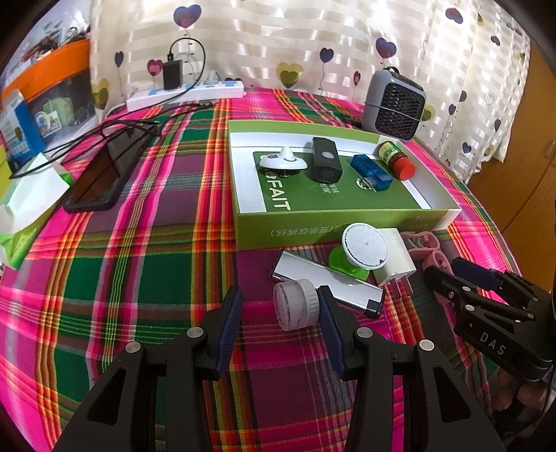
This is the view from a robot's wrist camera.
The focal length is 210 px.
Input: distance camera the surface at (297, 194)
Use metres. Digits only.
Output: 0.188
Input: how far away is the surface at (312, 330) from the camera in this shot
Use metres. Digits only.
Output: 0.118
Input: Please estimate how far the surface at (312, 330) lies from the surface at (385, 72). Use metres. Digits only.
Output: 0.378
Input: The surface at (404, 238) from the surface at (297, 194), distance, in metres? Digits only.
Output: 0.102
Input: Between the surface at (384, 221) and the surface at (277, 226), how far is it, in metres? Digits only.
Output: 0.084
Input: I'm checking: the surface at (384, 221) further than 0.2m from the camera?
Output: no
